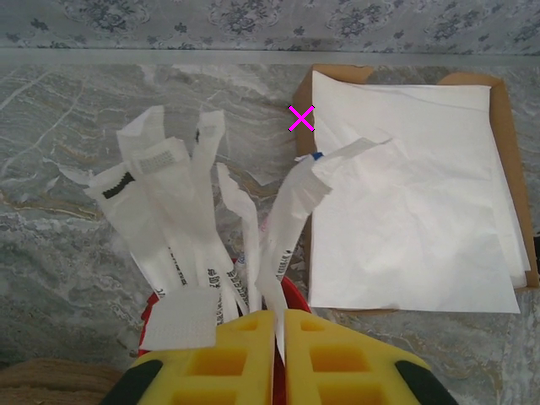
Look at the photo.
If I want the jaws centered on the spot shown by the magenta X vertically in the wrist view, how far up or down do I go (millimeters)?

up: 10

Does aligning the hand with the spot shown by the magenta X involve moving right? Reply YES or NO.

YES

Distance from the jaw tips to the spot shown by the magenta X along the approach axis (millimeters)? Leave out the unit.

244

